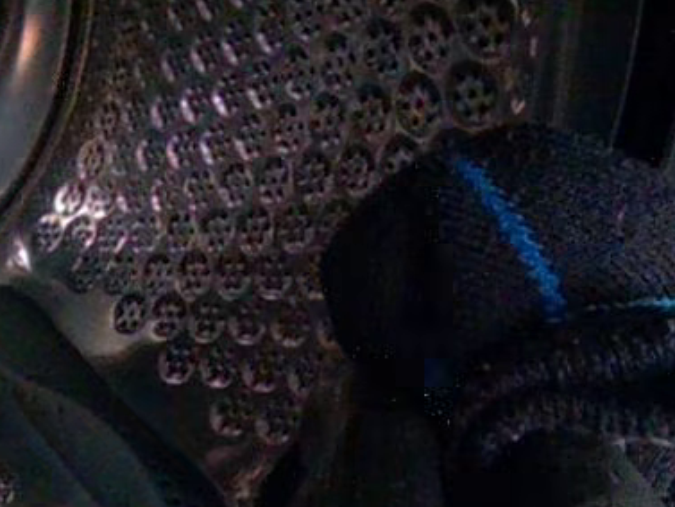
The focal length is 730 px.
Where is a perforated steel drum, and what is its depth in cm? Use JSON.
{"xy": [235, 169], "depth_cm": 40.4}
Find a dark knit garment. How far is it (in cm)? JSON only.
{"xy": [559, 276], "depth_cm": 7.3}
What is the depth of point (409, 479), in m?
0.065
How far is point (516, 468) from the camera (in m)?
0.069
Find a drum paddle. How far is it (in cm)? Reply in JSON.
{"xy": [92, 438], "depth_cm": 36.7}
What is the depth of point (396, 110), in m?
0.340
